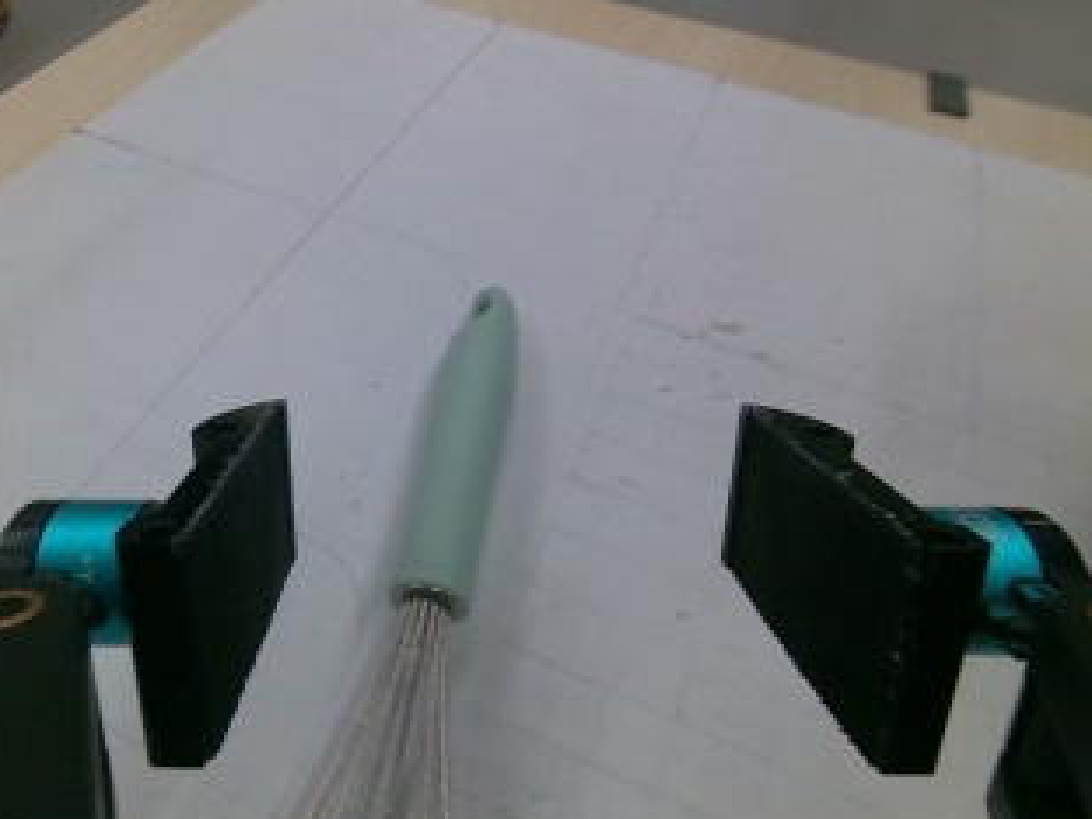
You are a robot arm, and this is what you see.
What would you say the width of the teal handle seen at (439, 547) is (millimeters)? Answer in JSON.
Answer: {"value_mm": 22}
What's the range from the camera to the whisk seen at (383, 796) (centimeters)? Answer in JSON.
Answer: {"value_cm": 18.0}
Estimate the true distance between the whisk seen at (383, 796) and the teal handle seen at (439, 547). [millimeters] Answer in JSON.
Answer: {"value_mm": 60}
